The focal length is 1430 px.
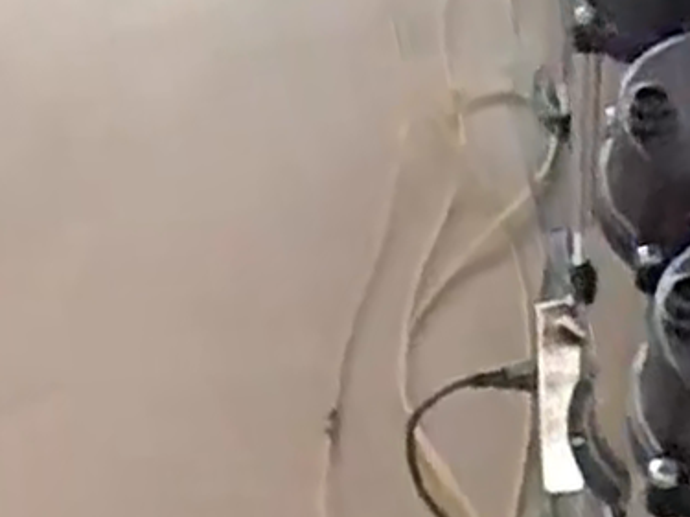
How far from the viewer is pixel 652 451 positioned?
56.1 cm

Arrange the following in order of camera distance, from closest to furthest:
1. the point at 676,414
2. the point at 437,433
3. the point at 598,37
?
the point at 676,414, the point at 598,37, the point at 437,433

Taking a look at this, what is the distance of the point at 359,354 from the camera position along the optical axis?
186.6 centimetres

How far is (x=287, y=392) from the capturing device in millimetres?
1916

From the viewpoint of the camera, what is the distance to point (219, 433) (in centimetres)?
199.8

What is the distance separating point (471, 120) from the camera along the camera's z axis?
2374 millimetres

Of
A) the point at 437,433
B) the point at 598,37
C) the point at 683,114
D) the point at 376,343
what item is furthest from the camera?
the point at 376,343

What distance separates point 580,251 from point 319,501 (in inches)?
45.44

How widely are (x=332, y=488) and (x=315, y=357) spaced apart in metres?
0.202

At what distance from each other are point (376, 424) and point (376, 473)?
7.5 cm

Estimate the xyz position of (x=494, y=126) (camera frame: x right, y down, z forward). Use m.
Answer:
(0.250, -0.222, 2.384)

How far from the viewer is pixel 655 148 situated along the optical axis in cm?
65.3

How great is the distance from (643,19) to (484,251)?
1232 mm

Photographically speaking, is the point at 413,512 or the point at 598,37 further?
the point at 413,512

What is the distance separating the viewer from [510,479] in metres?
1.618

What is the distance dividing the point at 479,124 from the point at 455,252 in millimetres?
384

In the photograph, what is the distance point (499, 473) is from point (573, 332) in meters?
0.550

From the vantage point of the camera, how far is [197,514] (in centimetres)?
205.1

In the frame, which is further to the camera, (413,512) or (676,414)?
(413,512)

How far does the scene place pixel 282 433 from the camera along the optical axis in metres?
1.954

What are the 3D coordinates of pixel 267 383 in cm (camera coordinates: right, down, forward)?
(-10.2, 16.7, 192.2)

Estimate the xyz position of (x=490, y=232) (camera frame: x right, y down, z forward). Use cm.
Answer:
(20.4, -3.6, 199.6)
